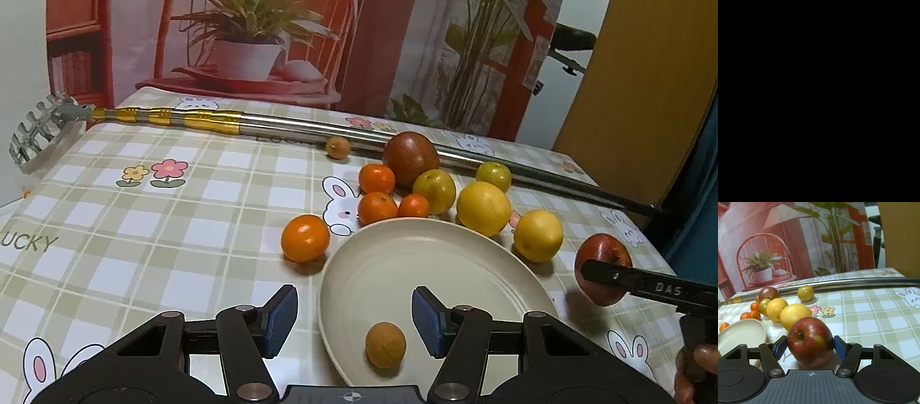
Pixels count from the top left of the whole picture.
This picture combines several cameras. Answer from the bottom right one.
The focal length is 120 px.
- The red apple @ (809, 338) — how wide is it in reality?
- 0.049 m
- Between the plate @ (738, 326) and the red apple @ (809, 338), which is further from where the shot was taken?
- the plate
- Now find how far the plate @ (738, 326) is from the red apple @ (809, 338).
- 0.248 m
